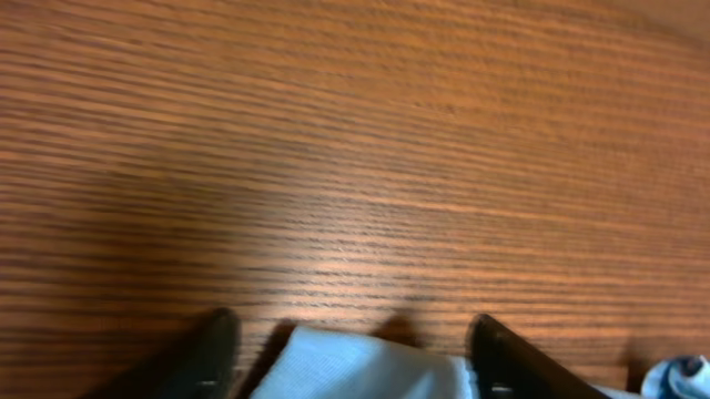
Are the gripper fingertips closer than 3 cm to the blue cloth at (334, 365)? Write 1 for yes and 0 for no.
1
